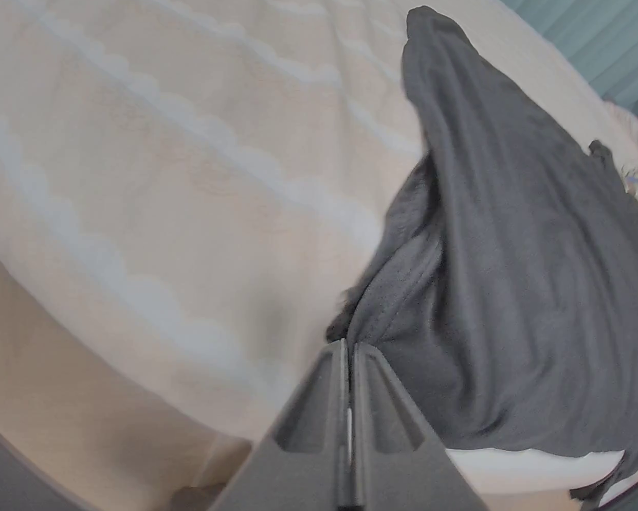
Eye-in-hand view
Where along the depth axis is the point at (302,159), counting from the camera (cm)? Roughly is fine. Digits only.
13

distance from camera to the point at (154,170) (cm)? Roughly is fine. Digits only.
11

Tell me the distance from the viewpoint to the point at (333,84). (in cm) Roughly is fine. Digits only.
15

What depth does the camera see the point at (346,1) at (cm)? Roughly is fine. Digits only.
20

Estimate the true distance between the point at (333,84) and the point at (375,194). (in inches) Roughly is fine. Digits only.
3

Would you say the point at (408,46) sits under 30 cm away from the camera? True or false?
true

